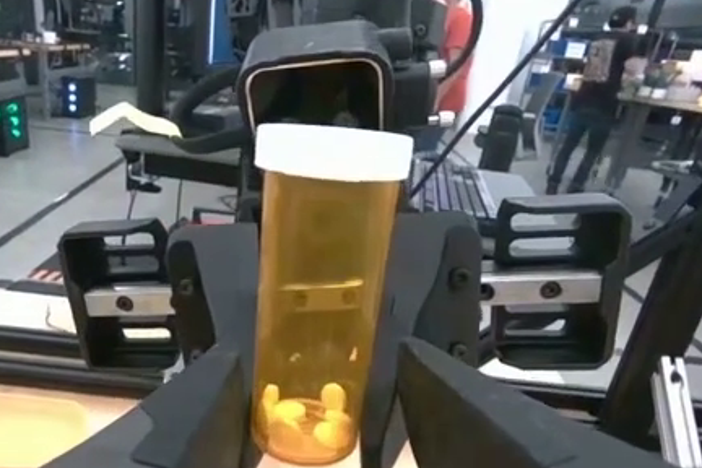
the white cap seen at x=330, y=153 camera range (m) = 0.080
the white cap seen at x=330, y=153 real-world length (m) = 0.025
